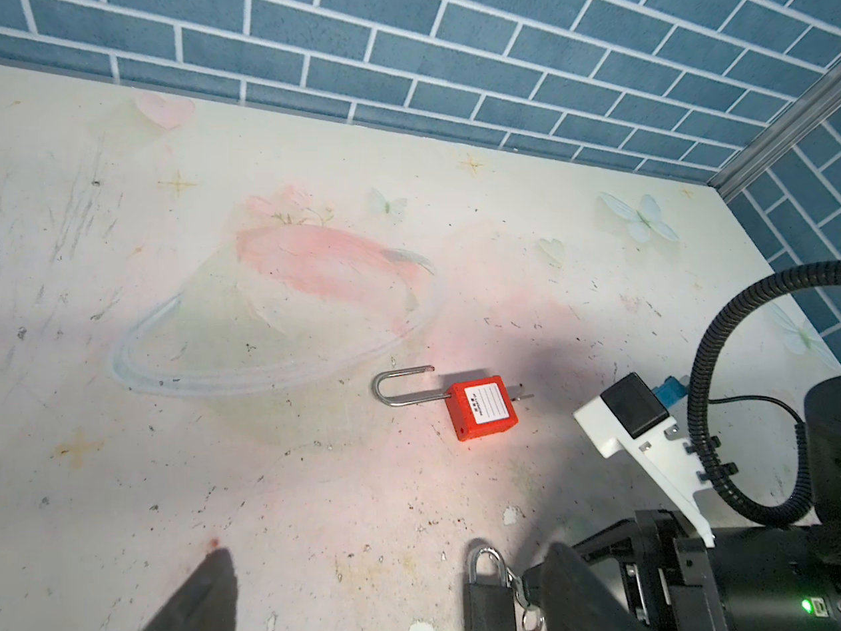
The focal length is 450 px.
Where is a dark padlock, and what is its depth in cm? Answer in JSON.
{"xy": [489, 598], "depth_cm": 28.3}
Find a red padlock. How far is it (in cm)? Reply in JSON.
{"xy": [480, 404], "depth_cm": 34.4}
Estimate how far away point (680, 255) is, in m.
0.579
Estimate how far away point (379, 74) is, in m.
0.510
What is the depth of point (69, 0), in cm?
40.5
